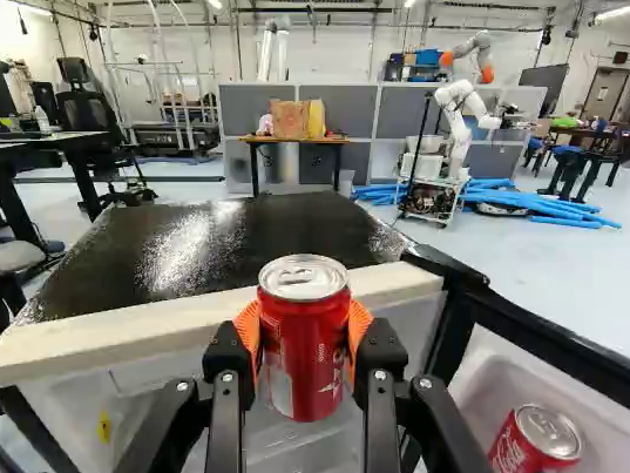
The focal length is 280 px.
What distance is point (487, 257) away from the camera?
2.194m

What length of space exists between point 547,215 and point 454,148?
137.1 centimetres

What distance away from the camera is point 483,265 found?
6.790 feet

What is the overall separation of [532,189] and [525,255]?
2287 mm

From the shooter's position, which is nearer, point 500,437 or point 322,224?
point 500,437

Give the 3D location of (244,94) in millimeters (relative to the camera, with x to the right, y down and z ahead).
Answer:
(-732, -1449, 3003)

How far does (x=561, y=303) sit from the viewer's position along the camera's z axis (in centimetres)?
167.7

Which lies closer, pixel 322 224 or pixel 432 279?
pixel 432 279

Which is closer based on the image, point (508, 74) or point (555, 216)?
point (555, 216)

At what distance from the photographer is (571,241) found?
253.3cm

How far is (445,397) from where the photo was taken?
0.112m

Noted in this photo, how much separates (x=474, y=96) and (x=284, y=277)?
2.659 meters

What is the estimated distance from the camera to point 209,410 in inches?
4.27

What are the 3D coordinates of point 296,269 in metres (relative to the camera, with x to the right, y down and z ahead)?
(-0.012, 0.021, 0.176)

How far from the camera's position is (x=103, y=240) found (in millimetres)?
382

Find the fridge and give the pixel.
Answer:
(200,247)

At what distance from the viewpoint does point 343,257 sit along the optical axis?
0.367 metres

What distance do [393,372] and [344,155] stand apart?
3259mm

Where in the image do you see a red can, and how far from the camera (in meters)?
(303, 346), 0.152 meters
